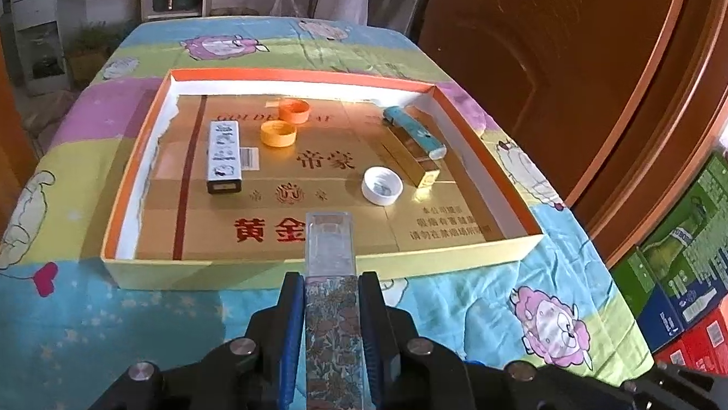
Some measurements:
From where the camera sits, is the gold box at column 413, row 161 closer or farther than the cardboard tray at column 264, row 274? farther
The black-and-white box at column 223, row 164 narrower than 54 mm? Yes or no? Yes
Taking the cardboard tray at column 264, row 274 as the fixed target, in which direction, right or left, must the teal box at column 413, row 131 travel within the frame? left
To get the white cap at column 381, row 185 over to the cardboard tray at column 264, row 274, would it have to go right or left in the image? left
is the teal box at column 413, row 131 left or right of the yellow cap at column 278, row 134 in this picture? right
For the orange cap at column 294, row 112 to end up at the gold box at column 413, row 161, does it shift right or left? right
